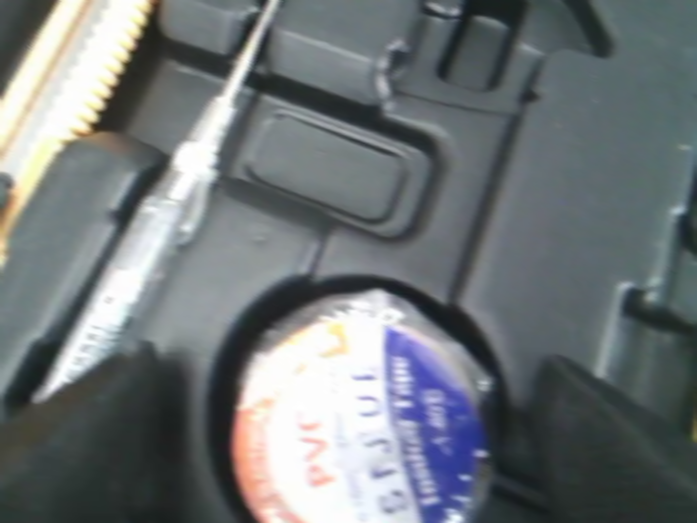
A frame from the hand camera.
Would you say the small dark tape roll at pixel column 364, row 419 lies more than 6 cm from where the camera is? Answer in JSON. {"answer": true}
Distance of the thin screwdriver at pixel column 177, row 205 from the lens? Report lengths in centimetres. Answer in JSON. {"answer_cm": 13.9}
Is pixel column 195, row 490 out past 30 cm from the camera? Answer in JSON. {"answer": false}
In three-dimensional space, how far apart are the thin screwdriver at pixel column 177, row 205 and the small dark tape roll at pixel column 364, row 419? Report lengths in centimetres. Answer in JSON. {"answer_cm": 6.5}
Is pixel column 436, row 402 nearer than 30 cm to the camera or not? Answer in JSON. {"answer": true}
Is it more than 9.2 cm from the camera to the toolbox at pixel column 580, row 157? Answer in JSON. {"answer": true}
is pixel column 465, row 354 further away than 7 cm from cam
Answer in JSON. {"answer": true}
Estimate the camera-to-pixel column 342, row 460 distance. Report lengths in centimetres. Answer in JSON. {"answer_cm": 11.2}
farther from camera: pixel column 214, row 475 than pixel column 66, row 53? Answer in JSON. {"answer": false}
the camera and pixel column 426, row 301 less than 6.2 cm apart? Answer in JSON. {"answer": false}
